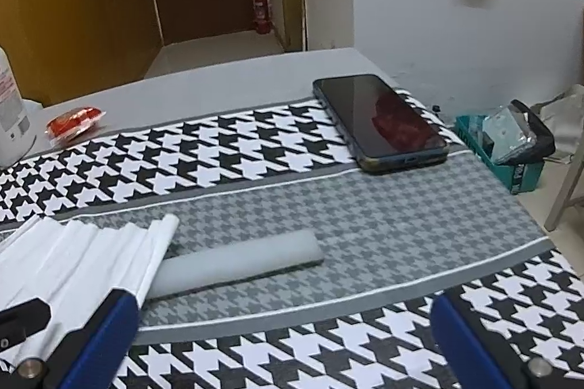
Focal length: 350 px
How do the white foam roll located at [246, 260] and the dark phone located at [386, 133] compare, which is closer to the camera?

white foam roll

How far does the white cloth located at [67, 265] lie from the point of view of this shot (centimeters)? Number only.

19.8

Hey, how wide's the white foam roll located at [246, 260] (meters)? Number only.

0.022

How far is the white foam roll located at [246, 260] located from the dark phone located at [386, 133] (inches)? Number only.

6.3

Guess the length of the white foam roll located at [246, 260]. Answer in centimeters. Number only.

9.5

